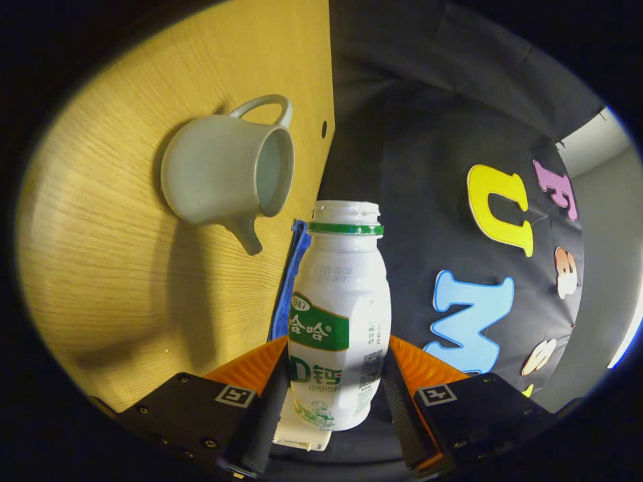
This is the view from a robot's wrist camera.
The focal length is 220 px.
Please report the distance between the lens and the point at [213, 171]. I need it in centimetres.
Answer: 7.7 cm
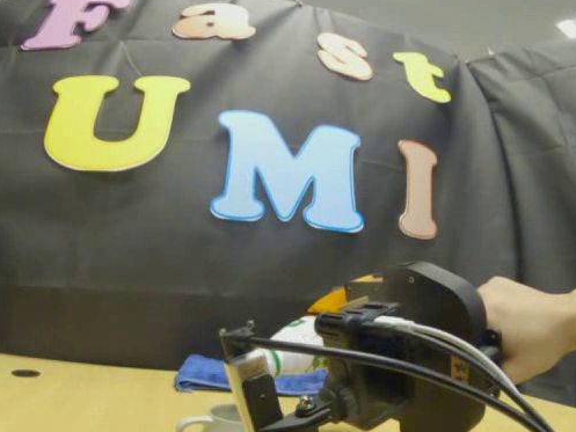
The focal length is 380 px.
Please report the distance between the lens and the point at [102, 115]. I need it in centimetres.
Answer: 84.9 cm
